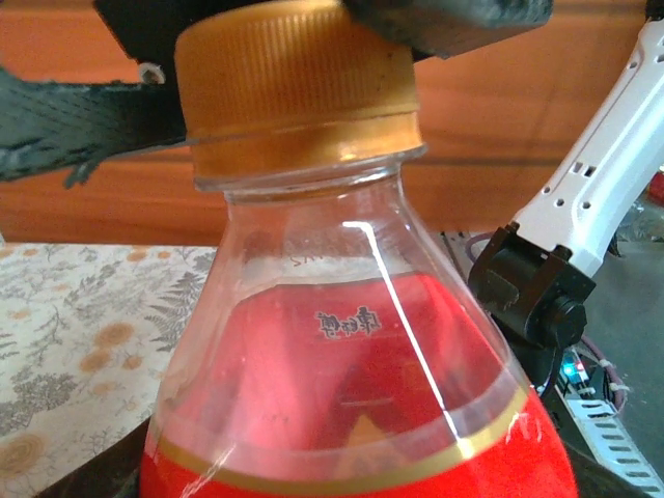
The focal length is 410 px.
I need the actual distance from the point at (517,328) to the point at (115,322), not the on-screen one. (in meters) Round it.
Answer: 0.43m
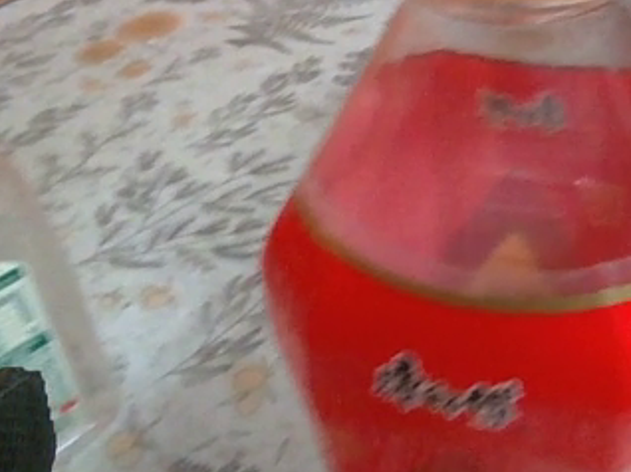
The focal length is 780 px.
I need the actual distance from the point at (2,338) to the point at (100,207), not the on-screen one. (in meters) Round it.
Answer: 0.15m
